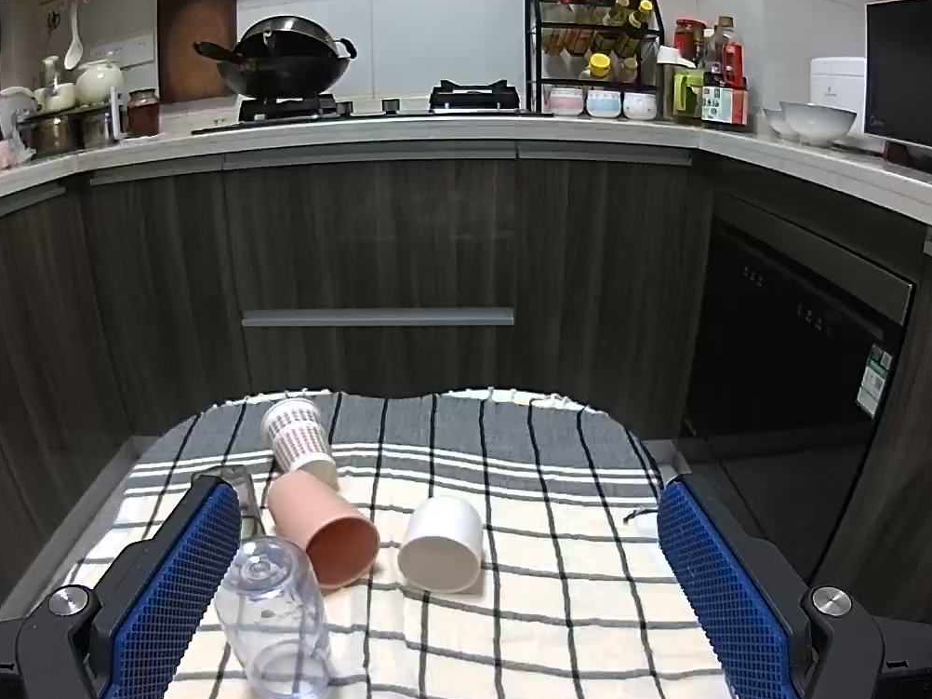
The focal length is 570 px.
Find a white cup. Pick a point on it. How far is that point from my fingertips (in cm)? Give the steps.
Where the fingertips would meet: at (453, 481), depth: about 12.9 cm
White cup: at (443, 544), depth: about 43.2 cm
Ahead = object depth - fingertip depth = 43.2 - 12.9 = 30.3 cm
Right of the fingertips: about -0.6 cm
Down from the fingertips: about 13.8 cm
Total distance = sqrt(ahead^2 + right^2 + down^2) = sqrt(30.3^2 + (-0.6)^2 + 13.8^2) = 33.3 cm
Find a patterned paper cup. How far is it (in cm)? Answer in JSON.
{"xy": [299, 435], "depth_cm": 58.1}
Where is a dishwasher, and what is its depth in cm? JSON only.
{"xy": [794, 337], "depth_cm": 77.2}
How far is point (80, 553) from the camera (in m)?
1.032
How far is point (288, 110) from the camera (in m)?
1.250
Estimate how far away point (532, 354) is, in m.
1.241
